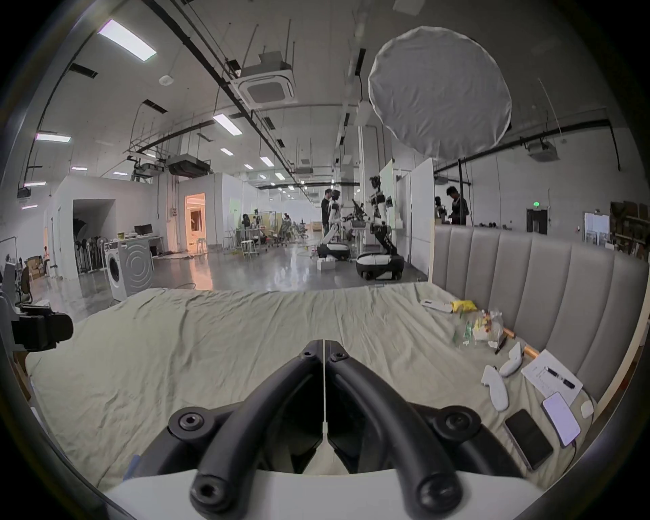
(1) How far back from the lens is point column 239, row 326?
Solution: 0.65 metres
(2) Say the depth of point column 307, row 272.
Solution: 3.48 metres
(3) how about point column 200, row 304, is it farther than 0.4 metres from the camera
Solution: yes
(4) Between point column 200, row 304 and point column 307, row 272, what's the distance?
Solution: 2.68 metres
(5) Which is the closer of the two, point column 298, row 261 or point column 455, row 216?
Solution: point column 455, row 216
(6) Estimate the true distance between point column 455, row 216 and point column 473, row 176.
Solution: 5.56 metres
